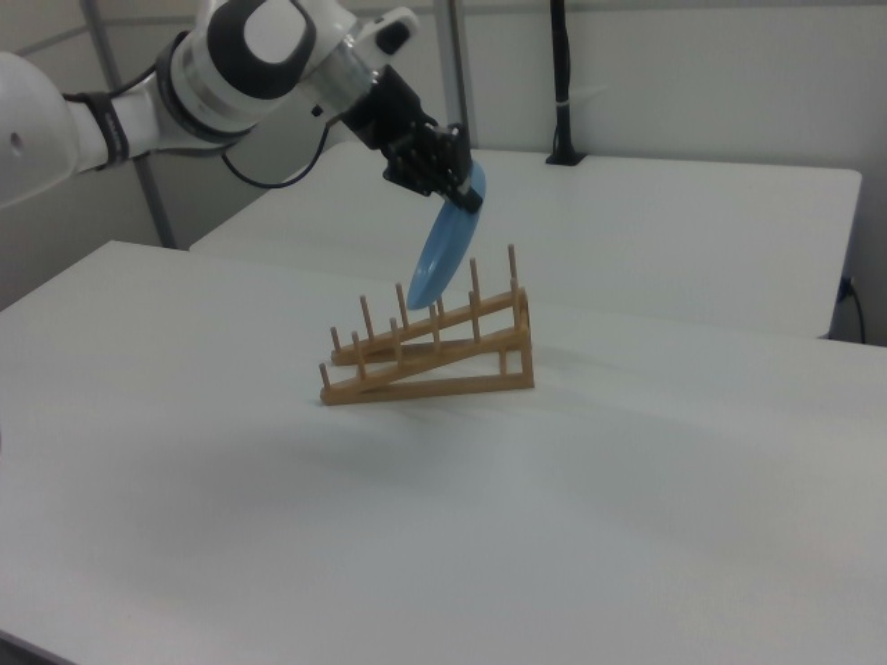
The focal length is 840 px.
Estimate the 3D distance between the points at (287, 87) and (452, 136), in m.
0.176
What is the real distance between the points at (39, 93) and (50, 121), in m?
0.020
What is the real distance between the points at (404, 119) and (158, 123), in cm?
23.6
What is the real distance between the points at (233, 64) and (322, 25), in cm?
11.7
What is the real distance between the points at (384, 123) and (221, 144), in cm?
16.3
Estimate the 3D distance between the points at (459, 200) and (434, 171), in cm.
5.3
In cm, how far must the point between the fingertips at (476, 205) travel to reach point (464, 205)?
1.3
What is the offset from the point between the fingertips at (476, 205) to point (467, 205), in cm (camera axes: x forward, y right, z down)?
-1.2, -1.0, 0.2
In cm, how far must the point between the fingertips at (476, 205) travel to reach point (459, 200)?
2.1
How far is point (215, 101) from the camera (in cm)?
75.5
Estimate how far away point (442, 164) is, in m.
0.895
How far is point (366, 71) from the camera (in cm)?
82.1
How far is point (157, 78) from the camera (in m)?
0.799
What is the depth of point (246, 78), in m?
0.731
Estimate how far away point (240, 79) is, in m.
0.730
